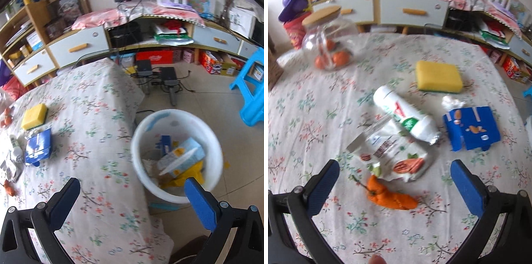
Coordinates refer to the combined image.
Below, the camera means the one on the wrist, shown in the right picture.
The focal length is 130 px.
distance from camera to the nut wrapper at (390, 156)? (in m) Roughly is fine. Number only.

0.18

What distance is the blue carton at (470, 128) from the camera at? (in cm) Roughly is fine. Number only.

19

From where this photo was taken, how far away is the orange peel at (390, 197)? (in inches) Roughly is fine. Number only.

6

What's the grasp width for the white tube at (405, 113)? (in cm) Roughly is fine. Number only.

3

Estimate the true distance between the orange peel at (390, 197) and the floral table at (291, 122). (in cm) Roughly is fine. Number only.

22

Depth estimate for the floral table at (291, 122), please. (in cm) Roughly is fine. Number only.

20

